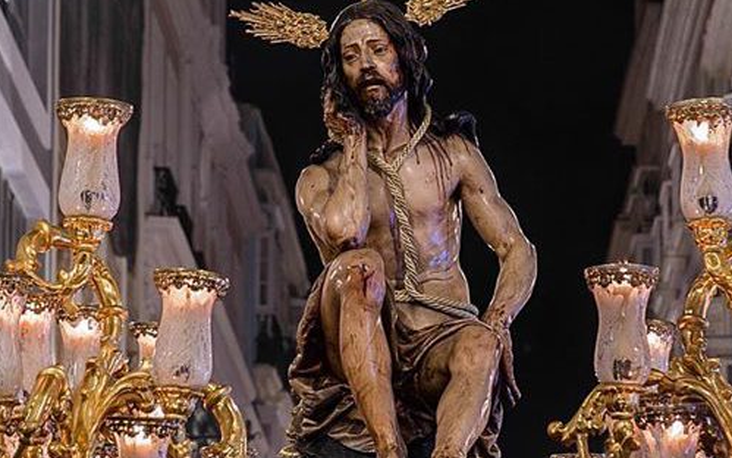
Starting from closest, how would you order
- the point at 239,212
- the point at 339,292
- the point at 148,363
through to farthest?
the point at 339,292, the point at 148,363, the point at 239,212

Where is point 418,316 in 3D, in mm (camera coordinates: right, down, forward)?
(196, 325, 13087)

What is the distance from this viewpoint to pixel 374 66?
13176 mm

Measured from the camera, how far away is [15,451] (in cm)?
1358

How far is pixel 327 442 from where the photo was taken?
13.1 m

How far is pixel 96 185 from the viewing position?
46.4 feet

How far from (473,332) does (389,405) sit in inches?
18.3

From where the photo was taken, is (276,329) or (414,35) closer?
(414,35)

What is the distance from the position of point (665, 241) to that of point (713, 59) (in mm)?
6949

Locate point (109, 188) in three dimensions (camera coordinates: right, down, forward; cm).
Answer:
(-104, -16, 1422)

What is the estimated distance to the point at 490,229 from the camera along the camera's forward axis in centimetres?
1336

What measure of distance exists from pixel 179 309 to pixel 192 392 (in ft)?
1.24

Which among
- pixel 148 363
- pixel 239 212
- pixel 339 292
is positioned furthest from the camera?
pixel 239 212

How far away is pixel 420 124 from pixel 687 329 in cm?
133

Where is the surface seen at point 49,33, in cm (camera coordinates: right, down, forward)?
(-298, -184, 3313)

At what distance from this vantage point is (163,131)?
4394cm

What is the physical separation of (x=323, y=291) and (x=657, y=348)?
8.06ft

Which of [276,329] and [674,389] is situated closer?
[674,389]

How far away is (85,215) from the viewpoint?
46.4ft

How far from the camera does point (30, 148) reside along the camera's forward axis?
3217cm

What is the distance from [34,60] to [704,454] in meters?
19.7

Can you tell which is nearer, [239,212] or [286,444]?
[286,444]

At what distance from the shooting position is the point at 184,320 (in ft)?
47.0
